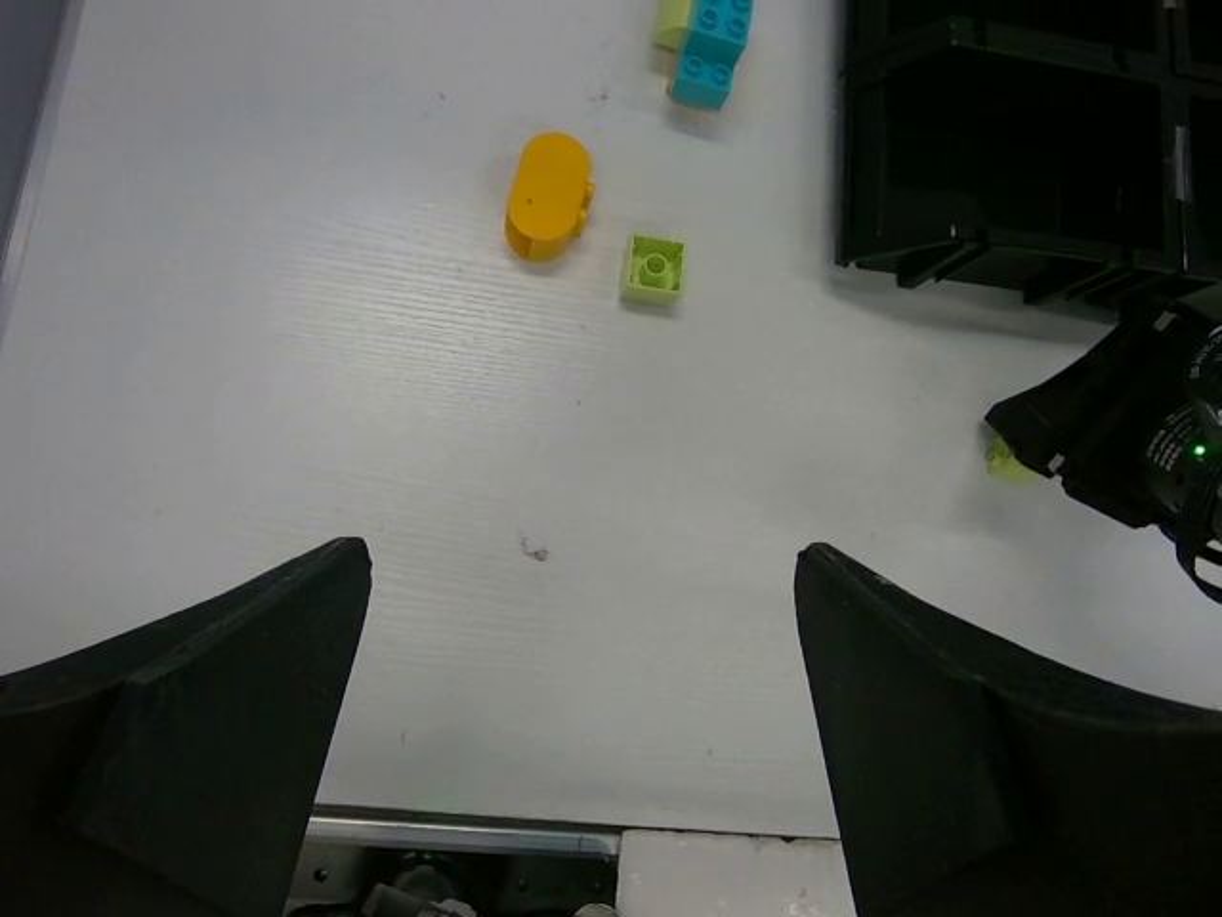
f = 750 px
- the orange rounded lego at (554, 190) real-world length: 7 cm.
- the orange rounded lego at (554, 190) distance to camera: 40 cm.
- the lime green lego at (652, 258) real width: 3 cm.
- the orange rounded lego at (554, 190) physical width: 4 cm.
